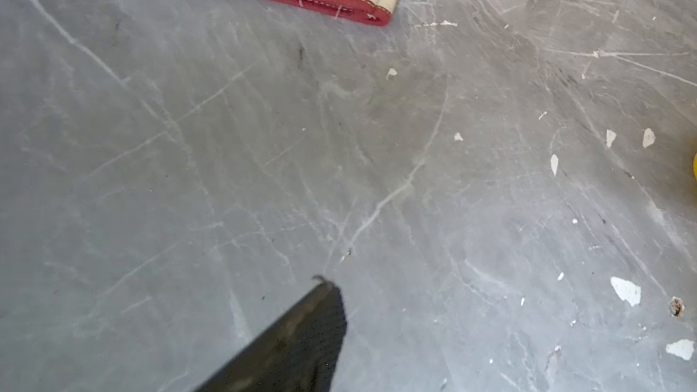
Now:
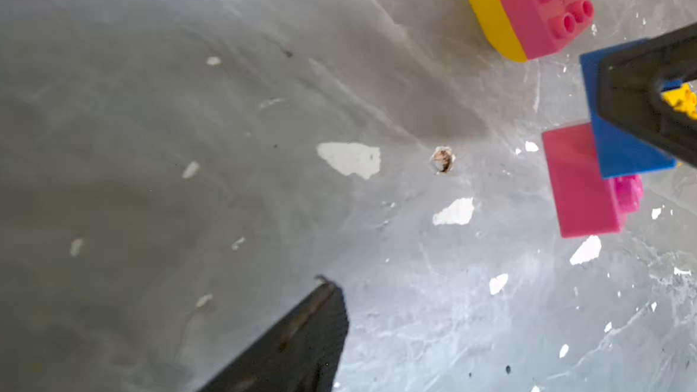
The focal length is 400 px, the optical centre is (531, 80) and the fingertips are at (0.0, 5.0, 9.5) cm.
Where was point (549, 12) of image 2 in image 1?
out of view
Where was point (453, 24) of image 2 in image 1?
[691, 211]
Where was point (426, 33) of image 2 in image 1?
[673, 216]
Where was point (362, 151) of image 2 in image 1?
[631, 287]
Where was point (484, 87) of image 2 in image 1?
out of view
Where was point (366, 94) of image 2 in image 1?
[636, 251]
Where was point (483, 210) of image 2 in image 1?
out of view
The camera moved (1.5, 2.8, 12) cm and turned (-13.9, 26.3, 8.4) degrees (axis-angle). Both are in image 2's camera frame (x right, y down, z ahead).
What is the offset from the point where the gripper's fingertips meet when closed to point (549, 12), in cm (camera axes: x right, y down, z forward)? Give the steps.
In image 1: out of view, so can't triangulate
Estimated depth: about 16.7 cm
Right of the camera = (x - centre x) * depth / focal length = (549 - 531) * 16.7 / 400 = 0.8 cm
Down from the camera = (y - centre y) * depth / focal length = (12 - 80) * 16.7 / 400 = -2.8 cm
From the fingertips = (right, down, depth) - fingertips = (0.8, -2.8, 16.7) - (0.0, 5.0, 9.5) = (0.8, -7.8, 7.2) cm
Between the fingers? no
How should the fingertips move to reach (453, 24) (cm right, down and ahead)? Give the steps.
In image 1: (691, 211)
Lens distortion: small, but non-square pixels can throw off triangulation
Estimated depth: about 17.9 cm
Right of the camera = (x - centre x) * depth / focal length = (453 - 531) * 17.9 / 400 = -3.5 cm
Down from the camera = (y - centre y) * depth / focal length = (24 - 80) * 17.9 / 400 = -2.5 cm
From the fingertips = (right, down, depth) - fingertips = (-3.5, -2.5, 17.9) - (0.0, 5.0, 9.5) = (-3.5, -7.5, 8.4) cm
Between the fingers? no
